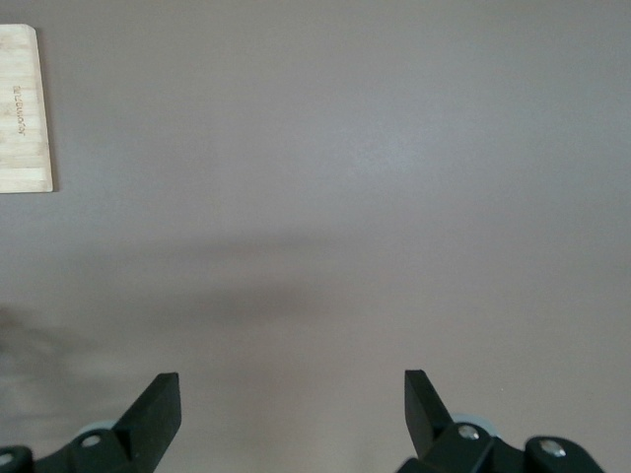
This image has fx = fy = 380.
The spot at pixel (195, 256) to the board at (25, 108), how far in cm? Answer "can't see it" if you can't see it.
33.2
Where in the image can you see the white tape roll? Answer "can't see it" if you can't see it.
can't see it
